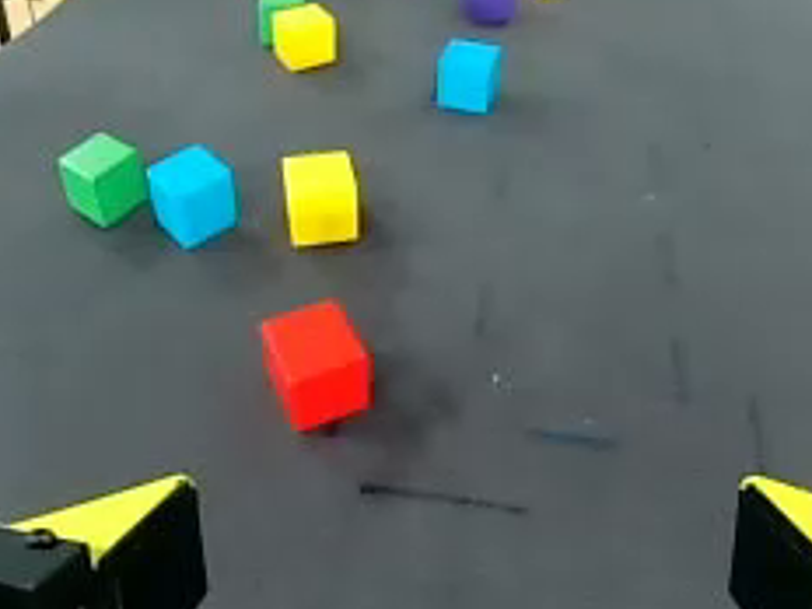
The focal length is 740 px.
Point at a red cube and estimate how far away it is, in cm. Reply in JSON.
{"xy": [313, 351], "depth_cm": 24.7}
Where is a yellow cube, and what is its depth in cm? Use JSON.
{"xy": [320, 183], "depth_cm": 31.7}
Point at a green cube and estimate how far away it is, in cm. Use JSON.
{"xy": [103, 176], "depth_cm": 30.9}
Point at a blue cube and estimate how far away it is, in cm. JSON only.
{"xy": [197, 201], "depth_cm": 30.9}
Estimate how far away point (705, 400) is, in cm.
28.4
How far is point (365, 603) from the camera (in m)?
0.209
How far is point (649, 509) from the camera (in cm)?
24.5
